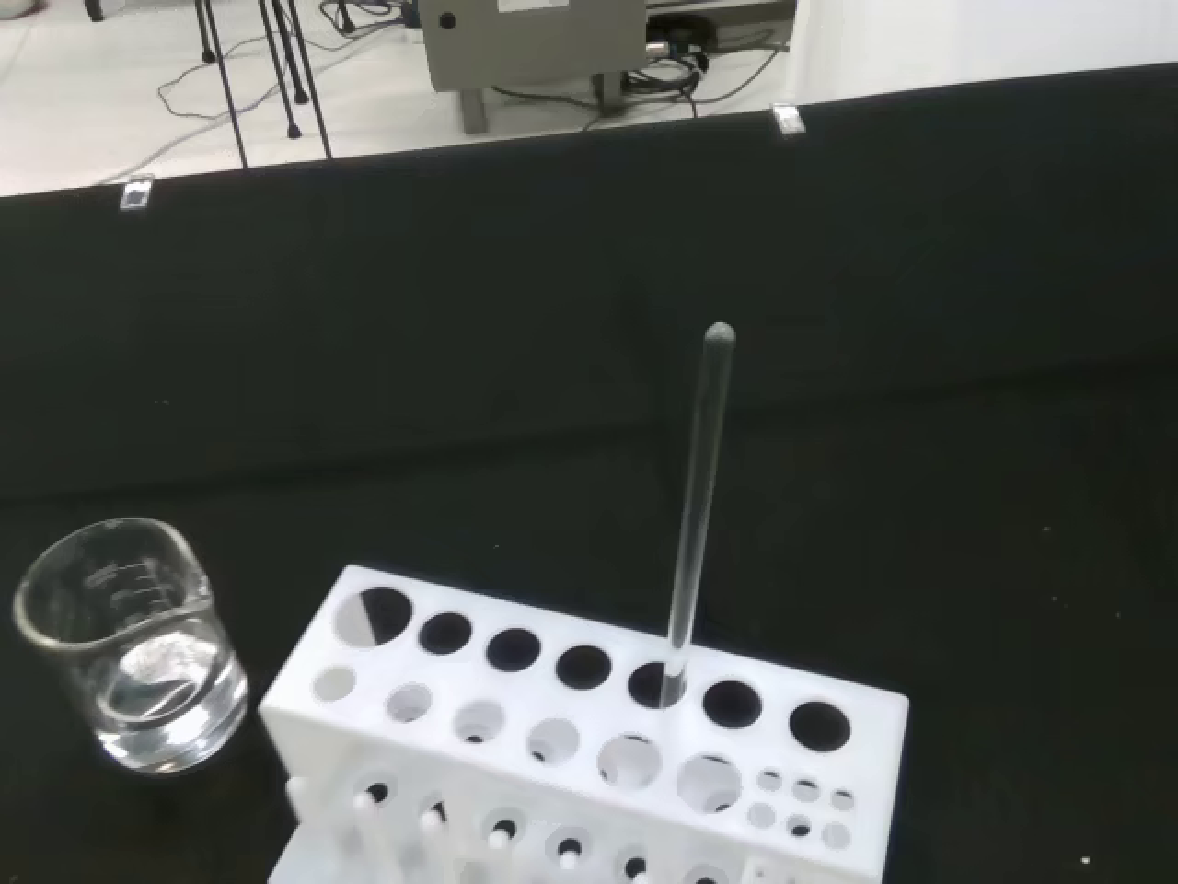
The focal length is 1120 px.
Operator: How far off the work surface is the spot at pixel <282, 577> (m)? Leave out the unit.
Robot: 0.000
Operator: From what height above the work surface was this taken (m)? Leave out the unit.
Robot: 0.442
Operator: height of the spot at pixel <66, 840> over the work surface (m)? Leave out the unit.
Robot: 0.000
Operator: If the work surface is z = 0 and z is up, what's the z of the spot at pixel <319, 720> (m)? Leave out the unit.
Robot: 0.086
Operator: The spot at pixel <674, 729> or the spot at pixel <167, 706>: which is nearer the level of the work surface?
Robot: spot at pixel <167, 706>
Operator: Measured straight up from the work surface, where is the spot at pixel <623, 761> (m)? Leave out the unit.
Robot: 0.070
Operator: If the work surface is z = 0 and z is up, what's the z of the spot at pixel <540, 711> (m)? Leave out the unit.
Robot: 0.088
